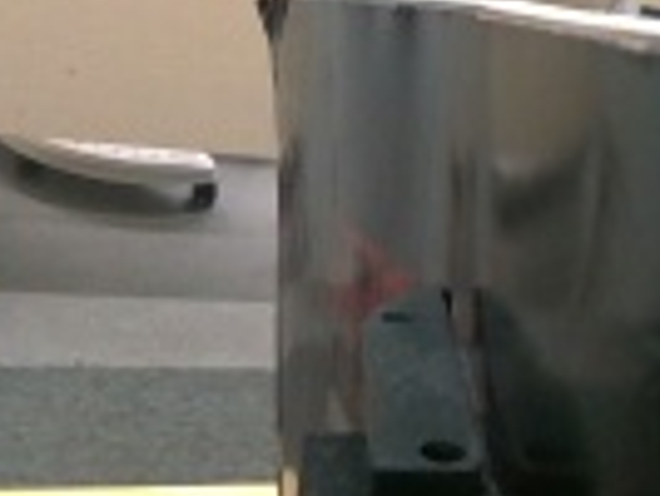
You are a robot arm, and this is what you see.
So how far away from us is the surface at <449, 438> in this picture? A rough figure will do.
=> Approximately 3 inches
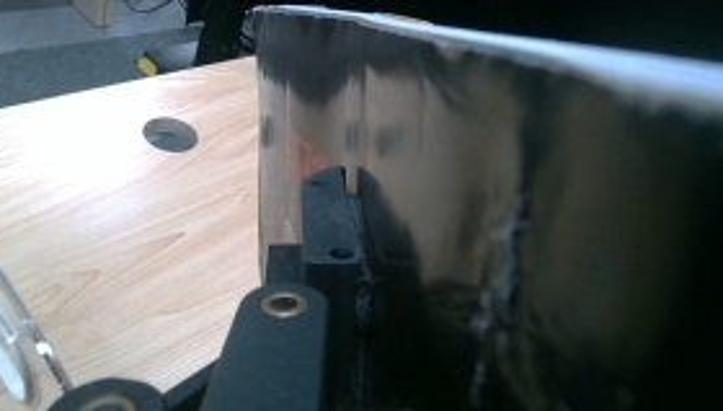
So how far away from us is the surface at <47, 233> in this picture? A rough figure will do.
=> Approximately 15 inches
